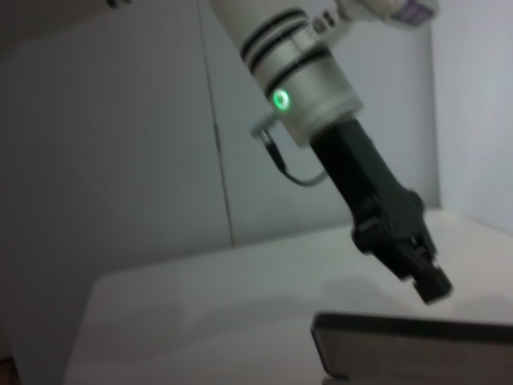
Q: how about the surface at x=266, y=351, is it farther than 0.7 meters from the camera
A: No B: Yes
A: A
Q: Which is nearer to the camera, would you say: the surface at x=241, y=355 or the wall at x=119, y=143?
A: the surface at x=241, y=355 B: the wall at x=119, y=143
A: A
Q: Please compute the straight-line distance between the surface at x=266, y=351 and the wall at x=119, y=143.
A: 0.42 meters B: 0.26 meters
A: A
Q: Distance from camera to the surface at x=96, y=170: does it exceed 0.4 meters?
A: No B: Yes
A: B
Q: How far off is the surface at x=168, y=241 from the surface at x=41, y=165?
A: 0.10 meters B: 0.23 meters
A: B
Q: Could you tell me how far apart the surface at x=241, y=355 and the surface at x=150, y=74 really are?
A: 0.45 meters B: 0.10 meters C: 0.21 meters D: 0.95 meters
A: A
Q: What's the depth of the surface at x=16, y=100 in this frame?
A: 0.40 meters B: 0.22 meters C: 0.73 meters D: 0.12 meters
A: C
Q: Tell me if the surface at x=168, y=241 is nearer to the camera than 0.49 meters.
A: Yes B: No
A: B
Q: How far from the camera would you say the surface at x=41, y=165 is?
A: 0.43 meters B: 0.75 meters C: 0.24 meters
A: B
